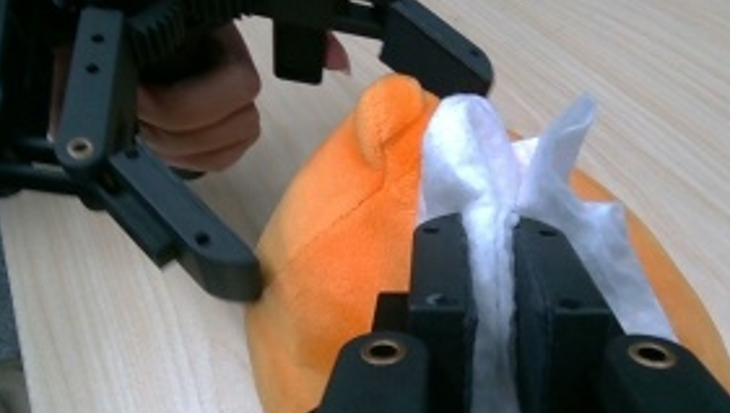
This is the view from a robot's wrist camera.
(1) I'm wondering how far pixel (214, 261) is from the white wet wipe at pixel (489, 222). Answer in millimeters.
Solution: 62 mm
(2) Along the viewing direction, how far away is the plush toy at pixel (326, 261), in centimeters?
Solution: 11.6 cm
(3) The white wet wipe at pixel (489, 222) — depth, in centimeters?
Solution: 10.2 cm
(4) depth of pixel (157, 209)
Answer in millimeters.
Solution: 133 mm
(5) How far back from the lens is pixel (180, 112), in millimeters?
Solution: 200 mm
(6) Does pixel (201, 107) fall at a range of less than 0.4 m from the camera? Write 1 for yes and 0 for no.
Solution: 1
